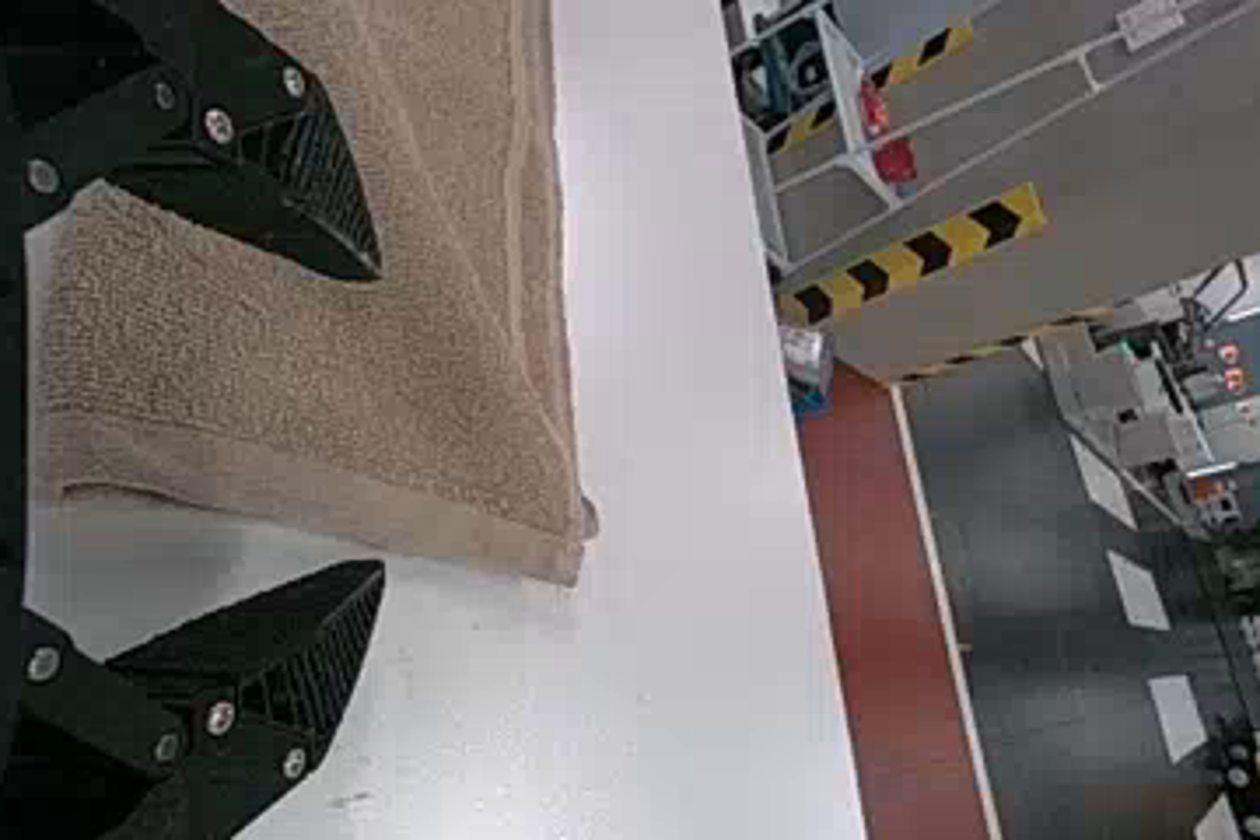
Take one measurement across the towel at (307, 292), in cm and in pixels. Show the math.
Physical size ≈ 16.5 cm
Edge pixels: (47, 292), (561, 292)
Apparent size = 561 - 47 = 514 px
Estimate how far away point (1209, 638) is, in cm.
879.7
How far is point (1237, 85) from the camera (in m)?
1.71
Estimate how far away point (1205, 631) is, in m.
8.83
